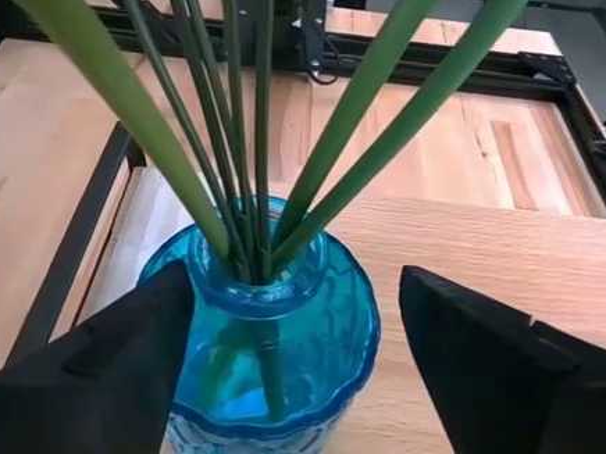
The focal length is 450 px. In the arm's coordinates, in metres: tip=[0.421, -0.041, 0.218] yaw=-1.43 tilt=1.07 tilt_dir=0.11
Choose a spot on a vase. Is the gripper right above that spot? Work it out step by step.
Vase: pixel (282, 335)
Where the gripper would land: (302, 280)
Offset right in the image ≈ -0.005 m
Offset up in the image ≈ -0.014 m
Image right, in the arm's axes = (cos(yaw), sin(yaw)) = (cos(-1.43), sin(-1.43)) = (0.140, -0.990)
Image up, in the arm's axes = (-sin(yaw), cos(yaw)) = (0.990, 0.140)
Move = offset right * image right + offset up * image up = -0.005 * (0.140, -0.990) + (-0.014) * (0.990, 0.140) = (-0.015, 0.003) m
Goal = tip + move = (0.421, -0.041) + (-0.015, 0.003) = (0.406, -0.038) m
Distance to move = sqrt((-0.015)^2 + 0.003^2) = 0.015 m
Lined up (within 0.02 m)? 0.015 < 0.02, so yes
